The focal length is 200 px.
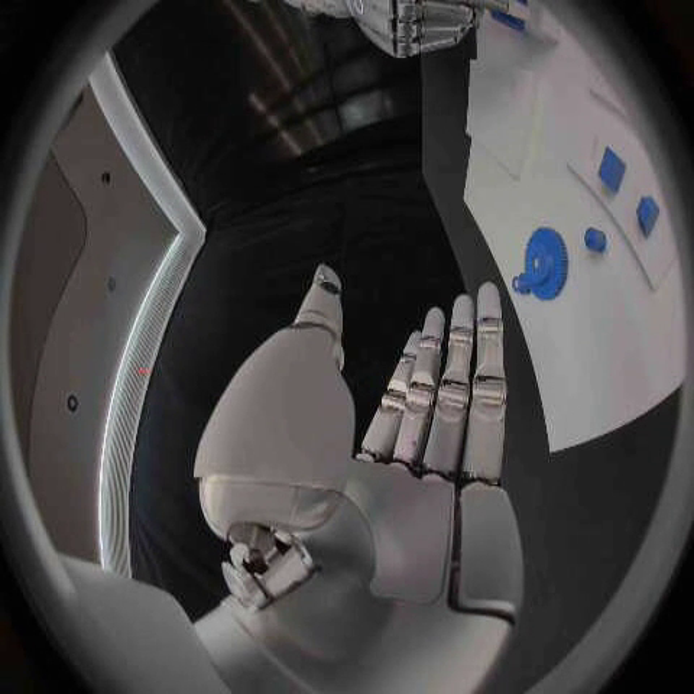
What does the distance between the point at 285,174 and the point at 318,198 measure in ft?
1.24

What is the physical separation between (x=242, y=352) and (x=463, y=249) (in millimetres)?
954

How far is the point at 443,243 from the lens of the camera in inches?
31.93

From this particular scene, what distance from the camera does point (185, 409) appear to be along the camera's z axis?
34.86 inches

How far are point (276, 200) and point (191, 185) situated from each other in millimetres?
882

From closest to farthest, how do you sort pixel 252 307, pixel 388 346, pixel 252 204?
pixel 388 346
pixel 252 307
pixel 252 204

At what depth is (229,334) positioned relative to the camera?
95.8 cm

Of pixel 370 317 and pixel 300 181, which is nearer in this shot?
pixel 370 317

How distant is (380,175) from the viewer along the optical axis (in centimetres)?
108.0

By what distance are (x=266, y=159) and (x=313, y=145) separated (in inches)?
14.19

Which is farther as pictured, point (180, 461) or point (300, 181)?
point (300, 181)

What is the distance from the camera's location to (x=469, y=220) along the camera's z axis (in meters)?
0.30

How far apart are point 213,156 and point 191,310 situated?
0.97 metres

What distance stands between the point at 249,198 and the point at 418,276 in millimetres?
1434

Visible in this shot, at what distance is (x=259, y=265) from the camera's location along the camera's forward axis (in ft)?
3.52

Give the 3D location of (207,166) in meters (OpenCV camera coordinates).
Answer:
(-1.128, -1.158, 1.088)

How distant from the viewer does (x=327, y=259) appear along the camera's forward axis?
93.8 centimetres

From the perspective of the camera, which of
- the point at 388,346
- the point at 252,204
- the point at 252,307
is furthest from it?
the point at 252,204

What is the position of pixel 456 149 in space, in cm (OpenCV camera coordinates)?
(20.7, -30.6, 27.4)

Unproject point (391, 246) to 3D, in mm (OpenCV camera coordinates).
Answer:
(200, -382, 872)

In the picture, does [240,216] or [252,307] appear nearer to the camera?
[252,307]

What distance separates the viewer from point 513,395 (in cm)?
21.4

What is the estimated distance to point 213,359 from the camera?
939 mm
